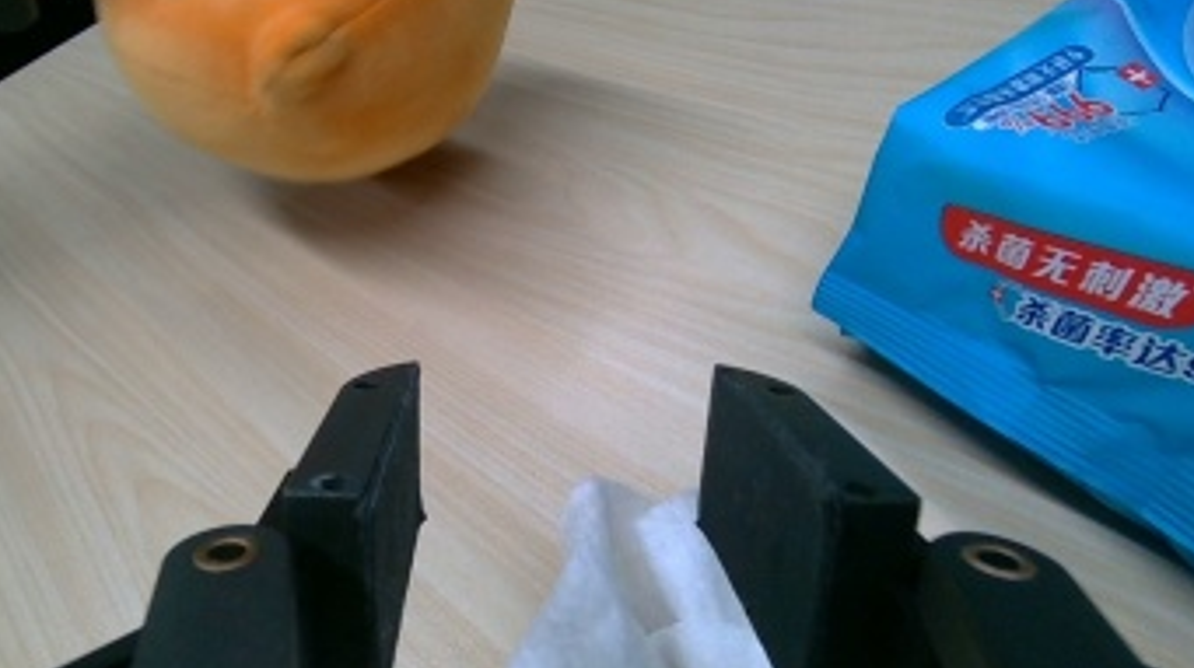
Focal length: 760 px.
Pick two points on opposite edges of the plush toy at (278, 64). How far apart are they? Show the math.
Physical size ≈ 12.0 cm
Edges: (120, 64), (491, 64)
Size in the image = 491 − 120 = 371 px
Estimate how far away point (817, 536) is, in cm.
7.1
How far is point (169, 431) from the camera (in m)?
0.25
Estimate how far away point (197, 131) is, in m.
0.25
